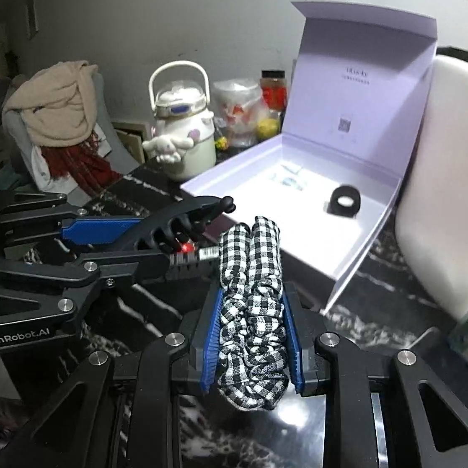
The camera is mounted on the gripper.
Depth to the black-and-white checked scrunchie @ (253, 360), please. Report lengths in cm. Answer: 8.7
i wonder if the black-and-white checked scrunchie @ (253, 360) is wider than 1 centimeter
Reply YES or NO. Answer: YES
